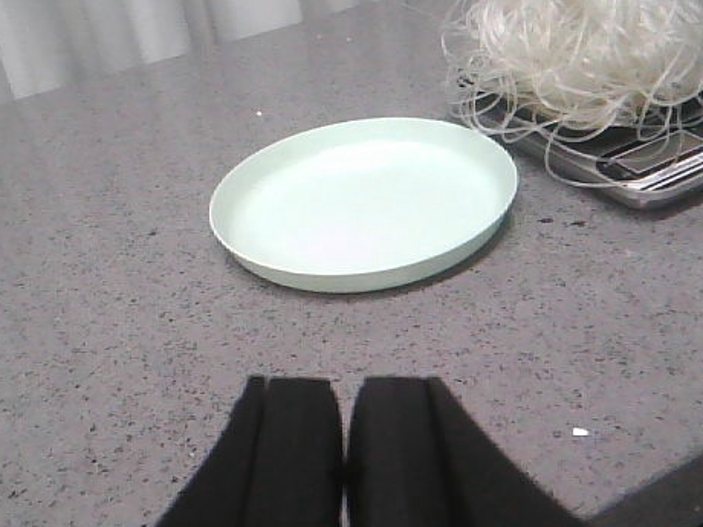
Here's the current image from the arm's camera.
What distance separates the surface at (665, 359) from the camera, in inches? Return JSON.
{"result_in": 12.9}
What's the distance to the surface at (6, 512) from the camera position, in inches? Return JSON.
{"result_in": 12.0}
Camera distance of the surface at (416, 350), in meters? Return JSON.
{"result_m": 0.352}
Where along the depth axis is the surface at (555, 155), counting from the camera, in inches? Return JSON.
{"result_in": 17.6}
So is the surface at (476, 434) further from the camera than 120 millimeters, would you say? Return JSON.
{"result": false}
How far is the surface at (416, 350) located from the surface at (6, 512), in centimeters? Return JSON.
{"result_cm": 18.6}
